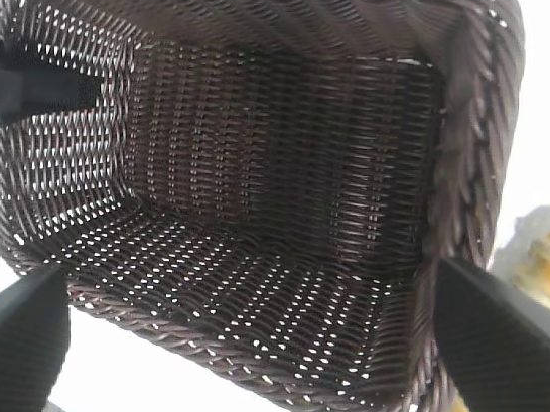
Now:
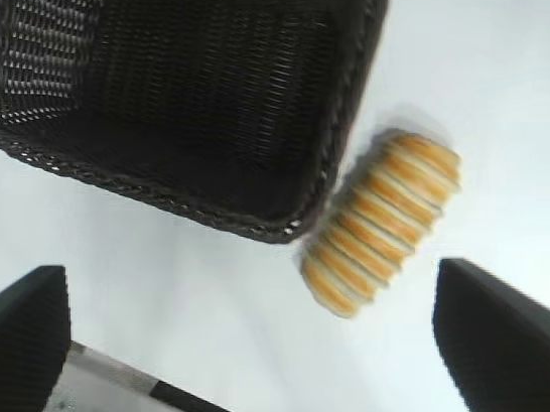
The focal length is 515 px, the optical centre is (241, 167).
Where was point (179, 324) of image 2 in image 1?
out of view
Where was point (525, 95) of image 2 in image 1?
out of view
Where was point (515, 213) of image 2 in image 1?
out of view
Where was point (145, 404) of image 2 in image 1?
out of view
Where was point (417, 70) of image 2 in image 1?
out of view
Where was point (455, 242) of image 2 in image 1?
out of view
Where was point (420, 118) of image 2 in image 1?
out of view
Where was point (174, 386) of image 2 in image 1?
out of view
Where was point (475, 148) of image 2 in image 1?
out of view
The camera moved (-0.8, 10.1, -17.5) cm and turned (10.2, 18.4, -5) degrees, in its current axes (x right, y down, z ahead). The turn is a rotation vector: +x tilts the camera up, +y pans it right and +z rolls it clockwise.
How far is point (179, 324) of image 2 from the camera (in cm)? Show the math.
In image 1: out of view, so can't triangulate
Estimated depth ≈ 45.8 cm
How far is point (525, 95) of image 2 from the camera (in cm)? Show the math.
In image 1: out of view, so can't triangulate
Estimated depth ≈ 39.2 cm
